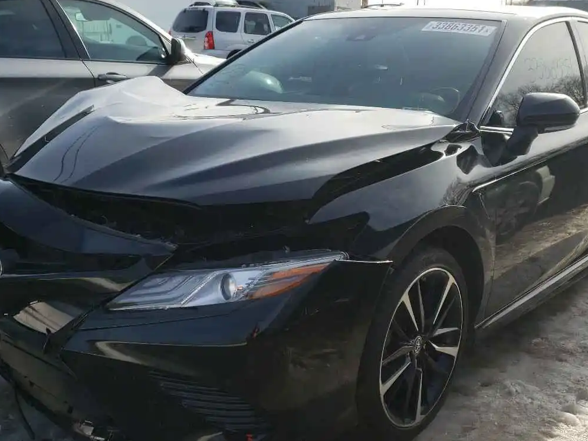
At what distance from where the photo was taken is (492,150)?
279 centimetres

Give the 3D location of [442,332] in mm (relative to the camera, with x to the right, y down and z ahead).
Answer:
(535, 406, 2657)

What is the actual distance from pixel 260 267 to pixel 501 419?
1.43 m

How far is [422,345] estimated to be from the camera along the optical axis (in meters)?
2.57

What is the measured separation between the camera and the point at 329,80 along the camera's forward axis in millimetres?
3207

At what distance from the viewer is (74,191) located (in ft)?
7.22

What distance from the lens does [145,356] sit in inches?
76.0

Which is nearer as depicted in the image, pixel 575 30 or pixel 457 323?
pixel 457 323

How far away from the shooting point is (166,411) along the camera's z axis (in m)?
1.97

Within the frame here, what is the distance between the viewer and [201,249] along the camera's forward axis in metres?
2.00

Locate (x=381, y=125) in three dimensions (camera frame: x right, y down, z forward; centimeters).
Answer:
(31, -33, 257)

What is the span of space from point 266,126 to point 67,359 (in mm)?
996

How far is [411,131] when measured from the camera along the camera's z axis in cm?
254

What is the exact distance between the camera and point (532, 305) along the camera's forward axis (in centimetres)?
332

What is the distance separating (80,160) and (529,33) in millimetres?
2065

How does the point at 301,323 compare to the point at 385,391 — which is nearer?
the point at 301,323

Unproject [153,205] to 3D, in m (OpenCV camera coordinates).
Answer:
(-0.40, -0.04, 2.06)

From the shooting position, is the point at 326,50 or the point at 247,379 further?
the point at 326,50

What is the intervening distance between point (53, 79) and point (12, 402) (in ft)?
8.66

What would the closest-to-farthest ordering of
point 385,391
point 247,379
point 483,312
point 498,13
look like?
1. point 247,379
2. point 385,391
3. point 483,312
4. point 498,13

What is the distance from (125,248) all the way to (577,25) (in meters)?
2.85

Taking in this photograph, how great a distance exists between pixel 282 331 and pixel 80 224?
670mm

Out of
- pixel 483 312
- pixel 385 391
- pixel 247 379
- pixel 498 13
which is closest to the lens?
pixel 247 379
